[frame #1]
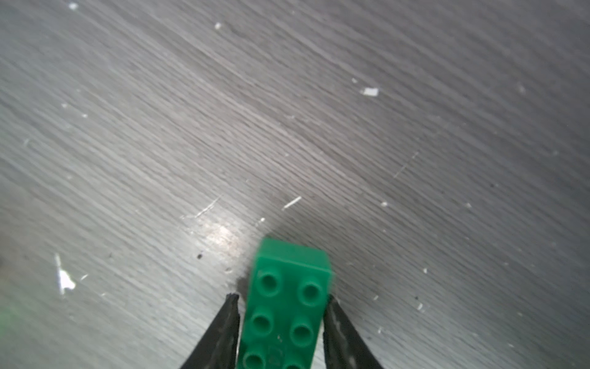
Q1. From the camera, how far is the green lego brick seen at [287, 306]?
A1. roughly 81 millimetres

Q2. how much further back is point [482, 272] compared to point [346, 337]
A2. roughly 25 millimetres

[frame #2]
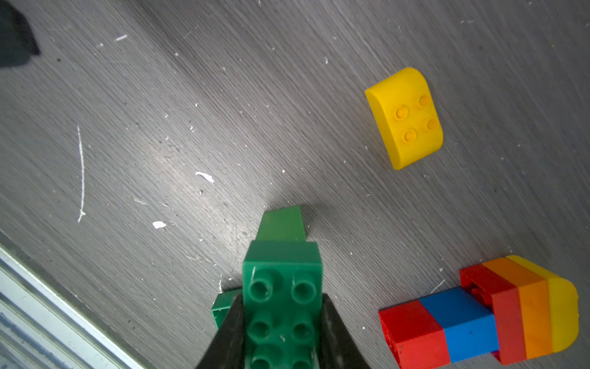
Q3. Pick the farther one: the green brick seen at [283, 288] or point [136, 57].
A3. point [136, 57]

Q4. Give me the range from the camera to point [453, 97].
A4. roughly 155 millimetres

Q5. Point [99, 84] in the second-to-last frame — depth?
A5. roughly 95 millimetres

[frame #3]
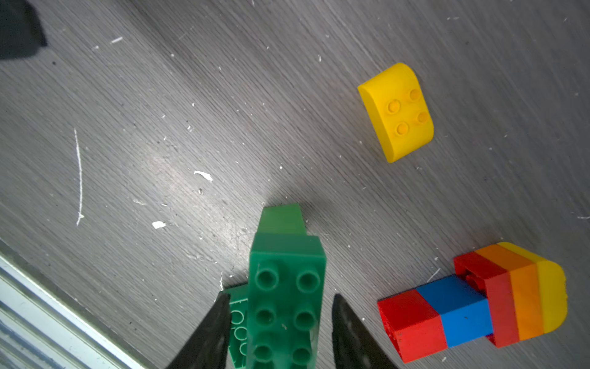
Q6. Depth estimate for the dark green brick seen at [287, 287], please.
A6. roughly 80 millimetres

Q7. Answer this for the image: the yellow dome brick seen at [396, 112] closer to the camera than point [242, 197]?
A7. yes

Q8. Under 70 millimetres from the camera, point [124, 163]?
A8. no

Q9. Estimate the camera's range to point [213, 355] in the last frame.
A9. roughly 72 millimetres

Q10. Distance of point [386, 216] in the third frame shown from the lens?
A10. roughly 180 millimetres

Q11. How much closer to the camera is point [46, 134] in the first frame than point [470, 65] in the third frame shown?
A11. 57 millimetres

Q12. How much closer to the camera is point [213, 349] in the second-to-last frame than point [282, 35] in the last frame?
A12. 90 millimetres

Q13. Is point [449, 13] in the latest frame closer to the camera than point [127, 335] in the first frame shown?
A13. no

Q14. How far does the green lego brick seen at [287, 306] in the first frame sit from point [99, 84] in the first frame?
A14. roughly 125 millimetres

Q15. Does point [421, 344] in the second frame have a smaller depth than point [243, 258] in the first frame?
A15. no

